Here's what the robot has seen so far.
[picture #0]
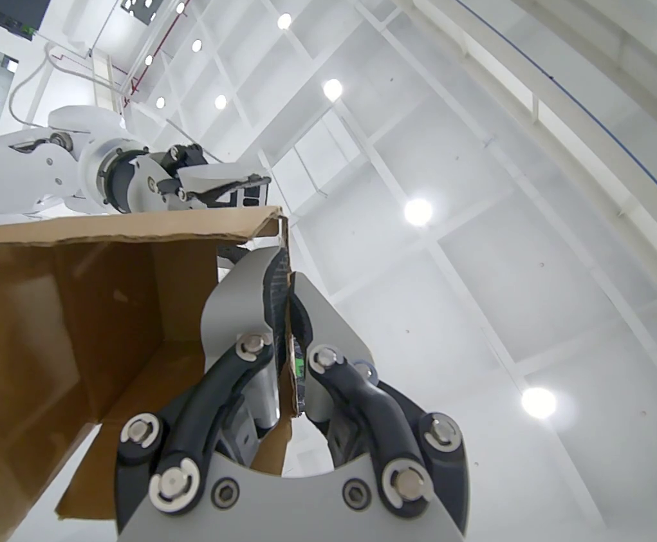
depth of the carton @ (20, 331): 0.12 meters
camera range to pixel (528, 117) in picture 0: 4.36 meters
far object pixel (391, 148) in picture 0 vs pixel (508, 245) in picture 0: pixel (391, 148) in picture 0
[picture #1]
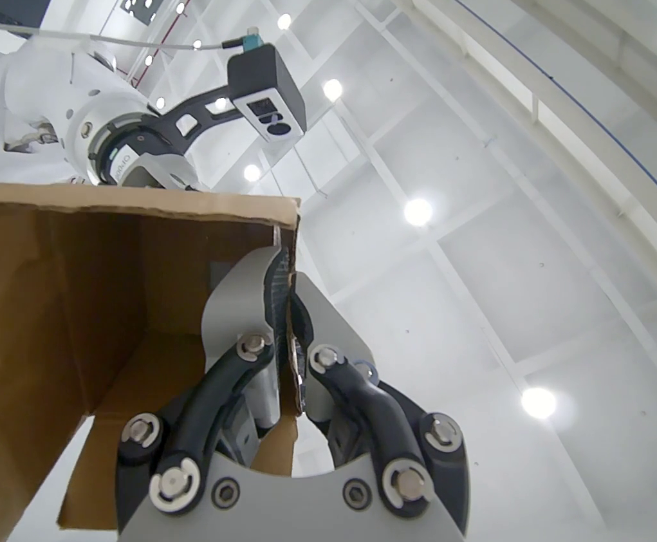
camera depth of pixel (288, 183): 6.63 meters
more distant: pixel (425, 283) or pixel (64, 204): pixel (425, 283)
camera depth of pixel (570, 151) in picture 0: 4.12 meters
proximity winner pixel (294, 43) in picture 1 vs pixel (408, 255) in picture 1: pixel (408, 255) in picture 1
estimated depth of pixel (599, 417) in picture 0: 4.24 meters
